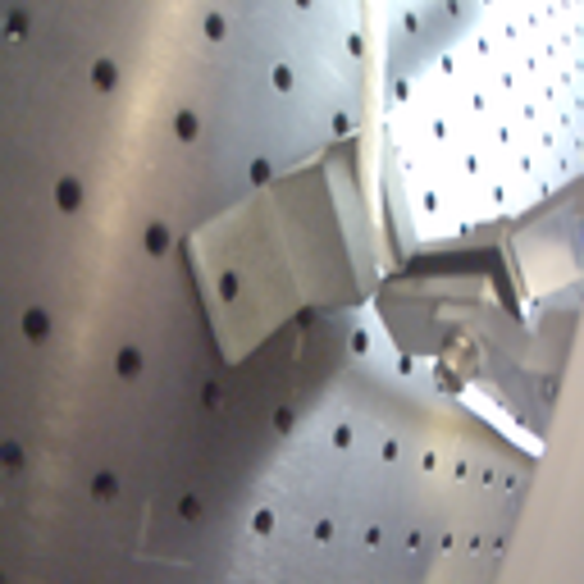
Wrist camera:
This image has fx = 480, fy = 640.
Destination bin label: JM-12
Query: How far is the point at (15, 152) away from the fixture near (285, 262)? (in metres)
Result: 0.076 metres
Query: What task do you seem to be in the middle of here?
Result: Unclear, perhaps handling bent metal brackets
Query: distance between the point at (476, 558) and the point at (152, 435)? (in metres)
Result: 0.167 metres
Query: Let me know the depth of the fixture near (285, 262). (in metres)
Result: 0.137 metres
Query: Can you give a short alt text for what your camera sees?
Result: Bent metal pieces and a pale cord in front of a perforated metal surface.
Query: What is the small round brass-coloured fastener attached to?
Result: A metal bracket
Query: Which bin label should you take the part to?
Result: JM-12
